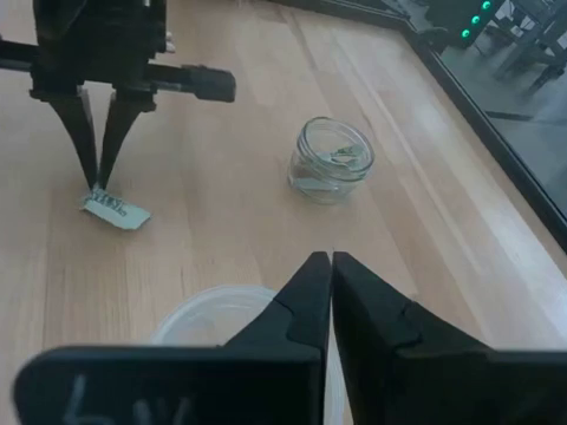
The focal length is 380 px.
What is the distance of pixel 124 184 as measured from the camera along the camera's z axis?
301 millimetres

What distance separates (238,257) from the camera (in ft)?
0.970

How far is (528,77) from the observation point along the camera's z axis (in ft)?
11.030

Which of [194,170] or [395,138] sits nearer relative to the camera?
[194,170]

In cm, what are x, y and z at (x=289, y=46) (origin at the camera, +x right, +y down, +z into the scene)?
(0.9, -22.6, 51.9)

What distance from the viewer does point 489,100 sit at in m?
2.865

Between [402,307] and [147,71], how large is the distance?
25.9cm

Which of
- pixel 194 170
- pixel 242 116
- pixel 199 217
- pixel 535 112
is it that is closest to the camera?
pixel 199 217

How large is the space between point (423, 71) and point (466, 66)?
298.0 centimetres

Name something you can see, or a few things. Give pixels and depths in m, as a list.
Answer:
- packet [117, 213]: 0.282 m

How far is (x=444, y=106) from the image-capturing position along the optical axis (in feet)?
1.869

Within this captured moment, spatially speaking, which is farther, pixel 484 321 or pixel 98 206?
pixel 484 321

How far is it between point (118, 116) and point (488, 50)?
13.150ft

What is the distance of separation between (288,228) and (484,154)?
1.151 feet

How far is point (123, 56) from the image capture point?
0.782 feet

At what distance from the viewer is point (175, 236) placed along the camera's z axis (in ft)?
0.946

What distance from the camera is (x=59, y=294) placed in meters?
0.237

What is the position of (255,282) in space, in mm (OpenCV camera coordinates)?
(-21, 52, 287)
